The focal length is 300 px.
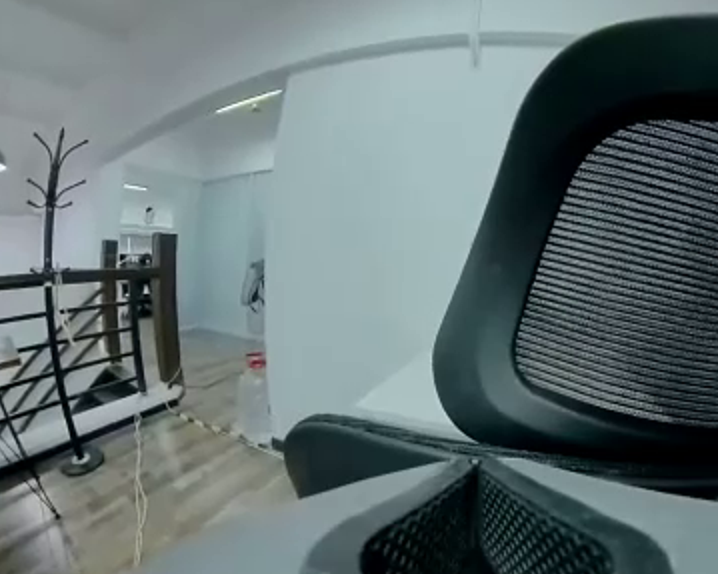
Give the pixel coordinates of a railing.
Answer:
[47, 345]

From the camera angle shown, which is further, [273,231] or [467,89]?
[273,231]

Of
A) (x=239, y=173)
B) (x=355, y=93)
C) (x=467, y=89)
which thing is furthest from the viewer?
(x=239, y=173)

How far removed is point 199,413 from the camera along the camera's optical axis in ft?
7.390

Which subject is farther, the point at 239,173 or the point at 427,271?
the point at 239,173

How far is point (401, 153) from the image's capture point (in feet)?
4.278

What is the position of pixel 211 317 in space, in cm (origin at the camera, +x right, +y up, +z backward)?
(-240.2, -44.6, -502.9)

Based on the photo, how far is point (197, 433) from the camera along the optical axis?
6.475ft

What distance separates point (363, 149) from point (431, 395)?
3.741 feet

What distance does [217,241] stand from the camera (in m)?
4.897

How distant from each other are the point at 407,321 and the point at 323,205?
692 mm

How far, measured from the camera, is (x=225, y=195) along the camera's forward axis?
4804 millimetres

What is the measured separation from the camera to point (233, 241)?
15.442 ft

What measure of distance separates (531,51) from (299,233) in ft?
4.502

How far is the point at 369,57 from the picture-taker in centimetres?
138.9

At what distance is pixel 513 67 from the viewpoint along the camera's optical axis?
1.046m

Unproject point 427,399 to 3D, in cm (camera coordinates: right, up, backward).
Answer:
(16.6, -29.4, -74.8)

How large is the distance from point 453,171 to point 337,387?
3.763ft
